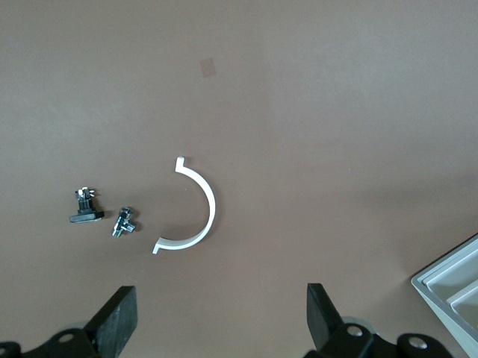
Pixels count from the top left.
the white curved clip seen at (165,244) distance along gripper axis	0.39 meters
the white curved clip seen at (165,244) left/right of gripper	Left
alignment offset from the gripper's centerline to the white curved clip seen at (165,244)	0.14 meters left and 0.09 meters down
